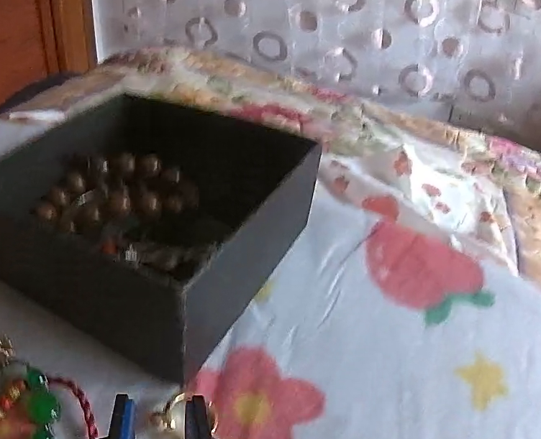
### In this image, is the floral sheet near 414,391 over 0.075 metres away from the camera? Yes or no?
Yes

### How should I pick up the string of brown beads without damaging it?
Lift it gently and avoid tugging, so the string doesn't snap.

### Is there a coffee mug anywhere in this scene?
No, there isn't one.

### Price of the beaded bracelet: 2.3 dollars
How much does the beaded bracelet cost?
The beaded bracelet costs 2.3 dollars.

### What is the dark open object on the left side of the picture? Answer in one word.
Box

### Let me check the distance from point 367,31 to the red-corded green charm near 19,420. I need it in m.
1.945

